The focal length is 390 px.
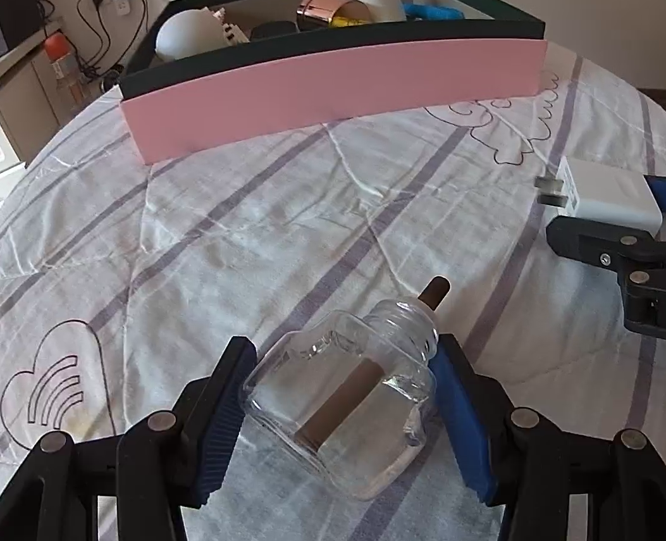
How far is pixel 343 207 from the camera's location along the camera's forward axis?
0.174 meters

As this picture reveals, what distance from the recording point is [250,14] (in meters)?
0.346

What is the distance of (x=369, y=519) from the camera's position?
0.093 metres

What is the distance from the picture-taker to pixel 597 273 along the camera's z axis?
140mm

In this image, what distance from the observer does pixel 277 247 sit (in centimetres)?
16.1

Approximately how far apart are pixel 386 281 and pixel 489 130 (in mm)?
129

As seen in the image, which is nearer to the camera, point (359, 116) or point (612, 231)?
point (612, 231)

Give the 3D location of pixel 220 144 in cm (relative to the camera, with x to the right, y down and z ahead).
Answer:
(-6.9, -7.5, 22.0)

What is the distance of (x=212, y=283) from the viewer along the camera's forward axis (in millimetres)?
152

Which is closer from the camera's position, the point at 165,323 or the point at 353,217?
the point at 165,323

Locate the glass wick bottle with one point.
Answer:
(348, 397)

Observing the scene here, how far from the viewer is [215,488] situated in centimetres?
7.4

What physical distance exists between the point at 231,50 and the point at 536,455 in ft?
0.710

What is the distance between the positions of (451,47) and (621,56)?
2192 millimetres

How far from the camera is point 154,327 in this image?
0.139 m

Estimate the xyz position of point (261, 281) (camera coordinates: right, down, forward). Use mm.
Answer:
(-28, 5, 151)

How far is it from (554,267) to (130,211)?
206 mm

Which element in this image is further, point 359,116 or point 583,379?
point 359,116
